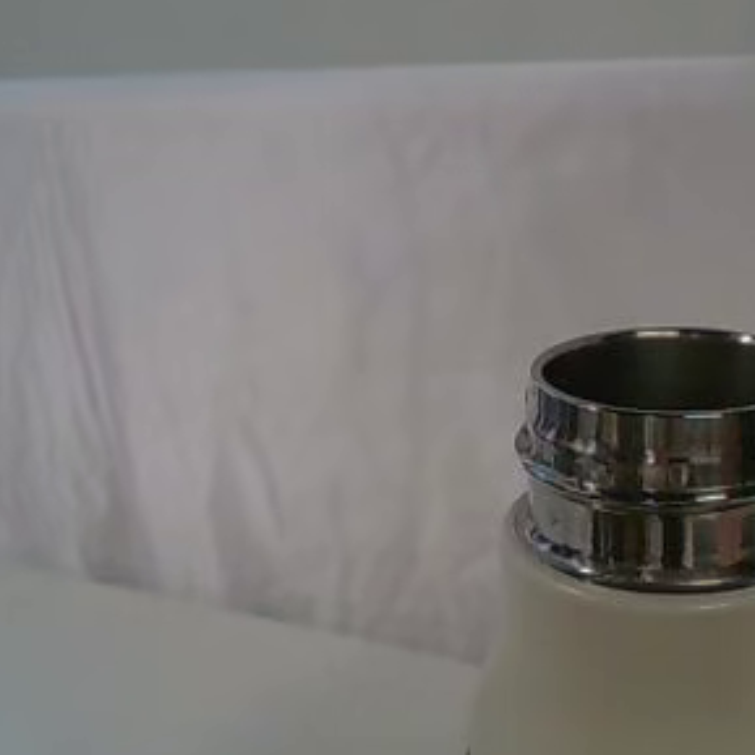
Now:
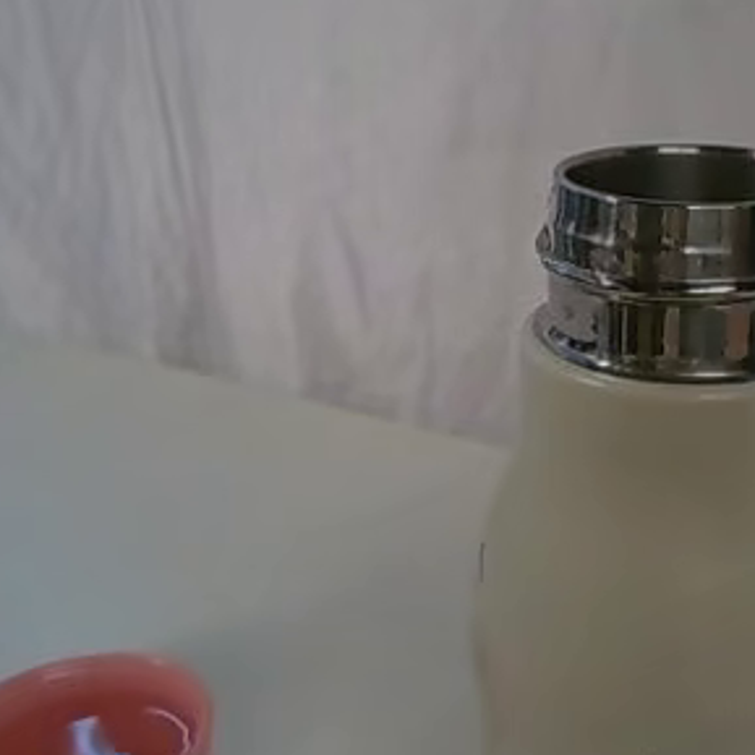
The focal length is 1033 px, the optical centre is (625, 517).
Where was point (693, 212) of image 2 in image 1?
moved
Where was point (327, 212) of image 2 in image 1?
[238, 427]
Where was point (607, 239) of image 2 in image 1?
moved
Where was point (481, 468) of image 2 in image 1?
[394, 671]
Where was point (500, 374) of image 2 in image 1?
[411, 569]
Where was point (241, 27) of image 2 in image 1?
[147, 265]
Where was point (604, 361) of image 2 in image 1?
moved
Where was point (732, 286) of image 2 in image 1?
moved
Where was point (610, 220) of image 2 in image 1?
moved
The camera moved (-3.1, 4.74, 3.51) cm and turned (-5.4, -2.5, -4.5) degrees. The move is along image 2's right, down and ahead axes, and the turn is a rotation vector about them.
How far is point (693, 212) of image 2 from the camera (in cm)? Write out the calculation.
Same point in image 1: it moved, so can't triangulate
Depth by eye ≈ 12.3 cm
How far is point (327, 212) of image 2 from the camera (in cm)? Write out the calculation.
Same point in image 1: (238, 427)
Lens distortion: small
Without the rotation = (238, 427) rotated by (5.4, 2.5, 4.5) degrees = (296, 302)
Disparity in y = 302 − 212 = 90 px
Pixels from centre = 302 − 517 = -215 px
Depth = (focal length × move down − pixels from centre × move ahead) ÷ disparity = (1033 × 4.74 − (-215) × 3.51) ÷ 90 = (4896.42 − (-754.65)) ÷ 90 = 5651.07 ÷ 90 = 62.8 cm
